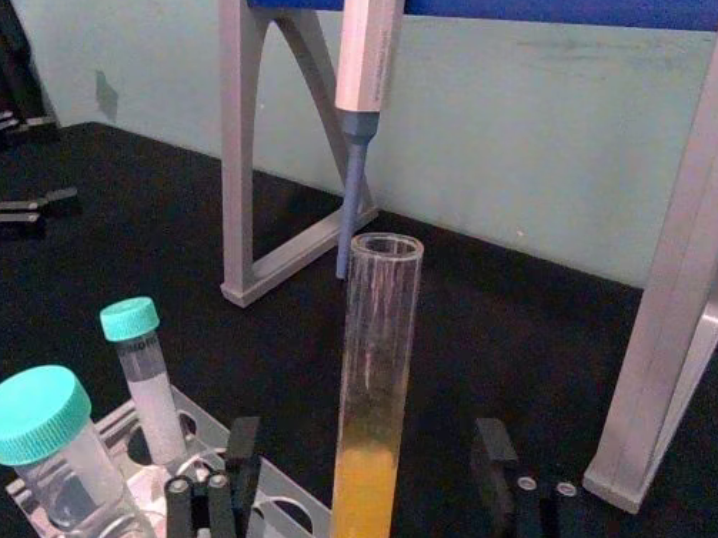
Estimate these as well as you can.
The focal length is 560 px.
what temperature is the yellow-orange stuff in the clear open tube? i can't tell its temperature from a photo.
For this image, determine the depth of the spot at pixel (637, 234). Give it in inches. Number only. 15.4
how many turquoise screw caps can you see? there are two turquoise caps.
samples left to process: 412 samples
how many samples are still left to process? there are 412 samples left to process.
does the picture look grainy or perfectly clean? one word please grainy
